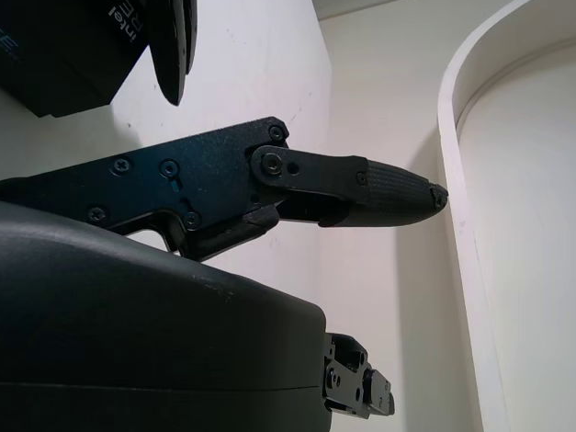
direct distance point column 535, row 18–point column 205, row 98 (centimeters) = 90.9
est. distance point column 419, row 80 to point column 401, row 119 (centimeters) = 16.7
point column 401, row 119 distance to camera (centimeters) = 122.7
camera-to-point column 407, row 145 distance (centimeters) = 118.1
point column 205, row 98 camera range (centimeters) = 36.1
